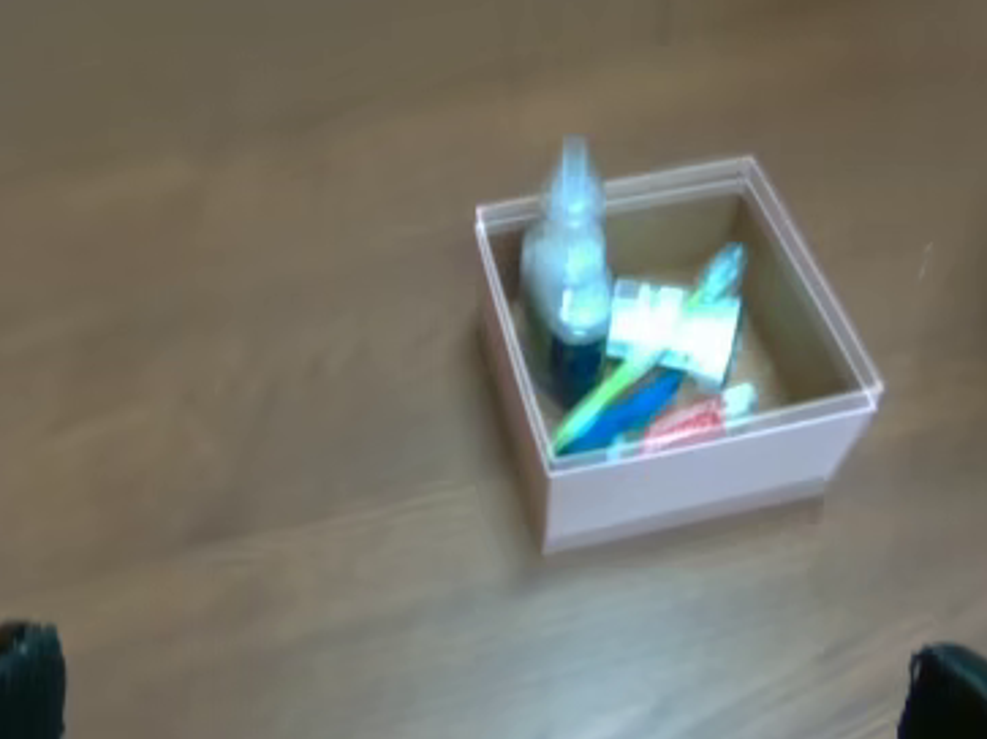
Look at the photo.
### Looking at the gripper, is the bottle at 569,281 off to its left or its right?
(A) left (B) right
(B)

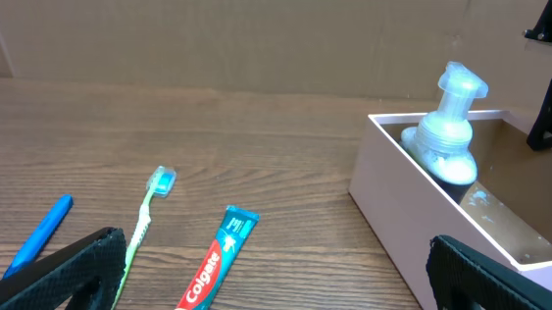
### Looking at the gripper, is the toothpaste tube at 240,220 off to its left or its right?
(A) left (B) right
(A)

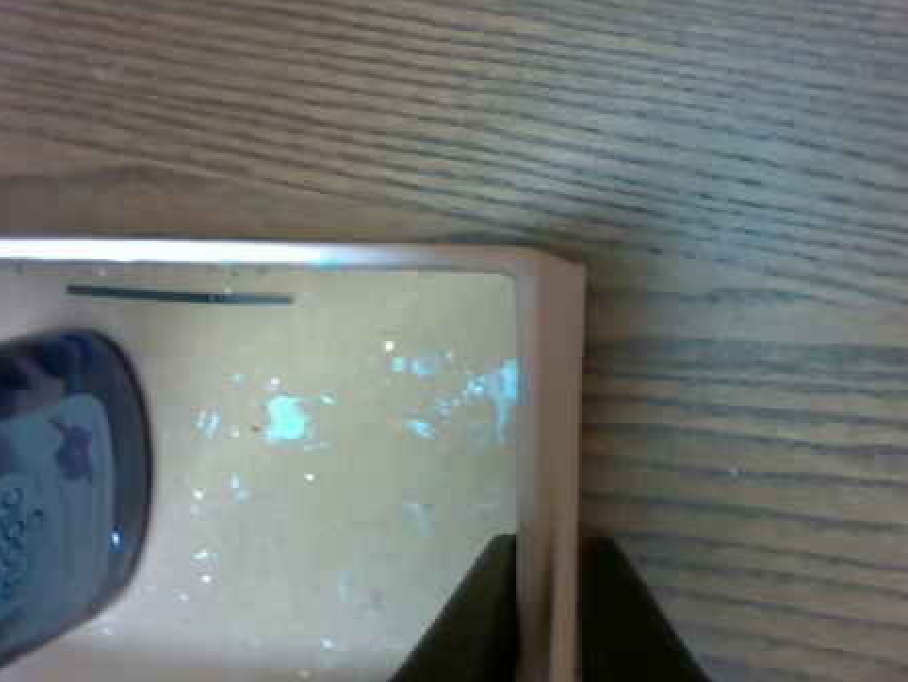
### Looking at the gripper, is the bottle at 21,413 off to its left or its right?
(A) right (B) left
(B)

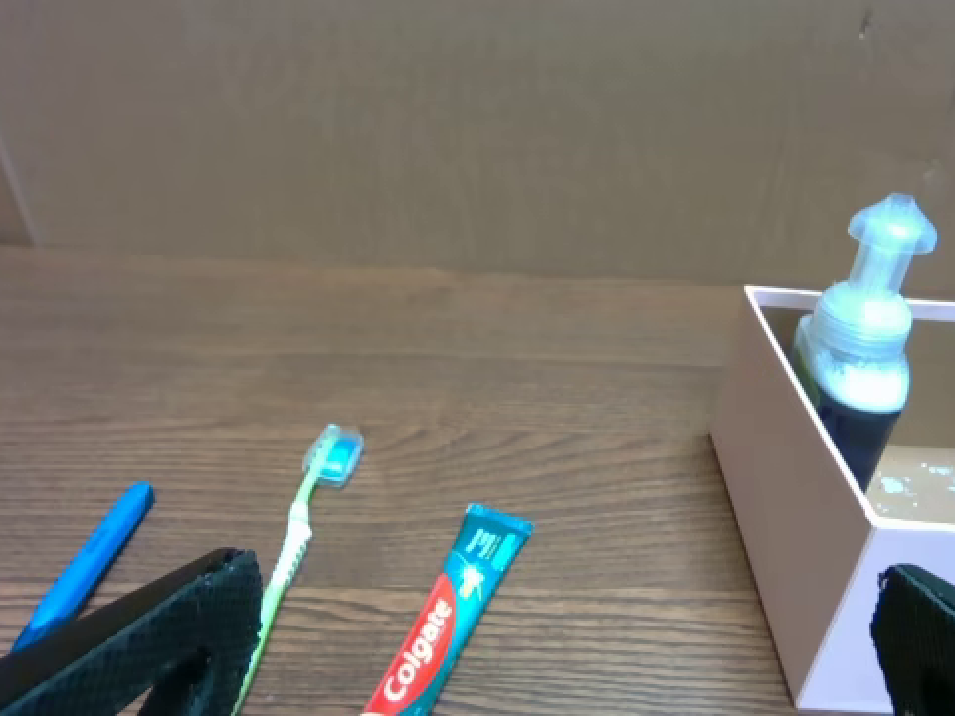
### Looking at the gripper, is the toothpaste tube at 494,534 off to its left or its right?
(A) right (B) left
(B)

